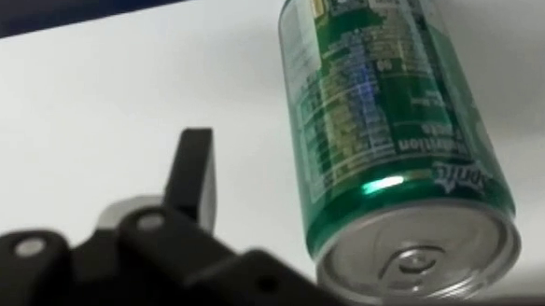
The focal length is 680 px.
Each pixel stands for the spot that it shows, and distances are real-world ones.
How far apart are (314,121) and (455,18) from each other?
0.294ft

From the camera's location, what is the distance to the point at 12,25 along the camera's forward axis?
0.804ft

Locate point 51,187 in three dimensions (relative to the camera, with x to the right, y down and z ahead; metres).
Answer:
(-0.098, 0.015, 0.306)

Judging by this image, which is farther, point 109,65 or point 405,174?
point 109,65

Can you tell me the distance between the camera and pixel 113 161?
295 millimetres

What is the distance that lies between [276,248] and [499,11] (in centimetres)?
17.1

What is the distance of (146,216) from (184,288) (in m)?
0.02

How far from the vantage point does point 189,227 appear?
0.12 m

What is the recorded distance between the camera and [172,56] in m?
0.25

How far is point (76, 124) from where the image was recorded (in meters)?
0.28

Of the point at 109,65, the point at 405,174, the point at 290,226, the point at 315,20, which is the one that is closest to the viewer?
the point at 405,174

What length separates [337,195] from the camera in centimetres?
17.7

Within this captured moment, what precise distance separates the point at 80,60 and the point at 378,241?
0.13m

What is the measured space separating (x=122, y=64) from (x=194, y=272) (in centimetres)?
16.8

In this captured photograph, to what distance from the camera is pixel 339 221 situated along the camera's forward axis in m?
0.17

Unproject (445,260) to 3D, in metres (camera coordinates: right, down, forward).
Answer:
(0.047, 0.029, 0.192)

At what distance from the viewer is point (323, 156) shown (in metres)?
0.19

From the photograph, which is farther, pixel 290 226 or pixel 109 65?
pixel 290 226

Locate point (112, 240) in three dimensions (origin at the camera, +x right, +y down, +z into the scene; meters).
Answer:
(-0.027, 0.015, 0.118)

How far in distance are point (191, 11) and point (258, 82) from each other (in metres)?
0.04

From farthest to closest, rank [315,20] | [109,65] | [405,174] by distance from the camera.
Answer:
[109,65], [315,20], [405,174]

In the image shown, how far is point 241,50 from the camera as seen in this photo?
0.828ft
